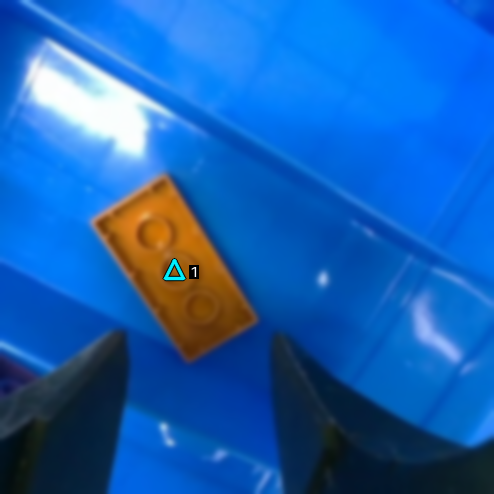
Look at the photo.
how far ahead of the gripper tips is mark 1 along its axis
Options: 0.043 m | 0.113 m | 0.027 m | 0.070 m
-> 0.043 m
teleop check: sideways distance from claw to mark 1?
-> Left by 0.010 m.
